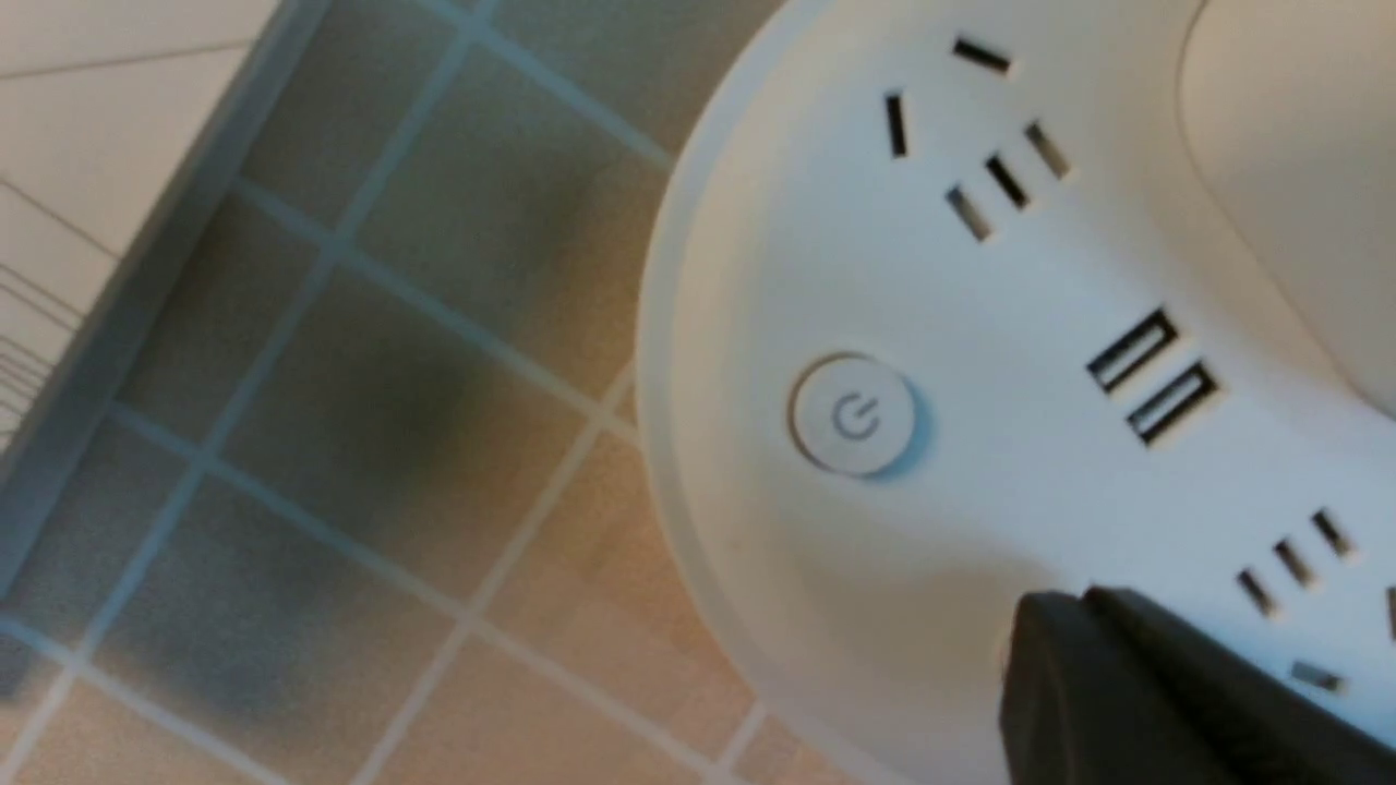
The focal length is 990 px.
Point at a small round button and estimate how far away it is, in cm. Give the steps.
Pixel: (855, 405)
Opposite edges: (792, 416), (915, 416)
Size in the image = 915 - 792 = 123 px
True size ≈ 1.5 cm
Depth = focal length · true size / size in the image = 990 · 1.5 / 123 = 12.1 cm
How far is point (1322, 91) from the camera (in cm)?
10.2
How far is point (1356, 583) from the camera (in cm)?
12.8
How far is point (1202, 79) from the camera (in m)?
0.117
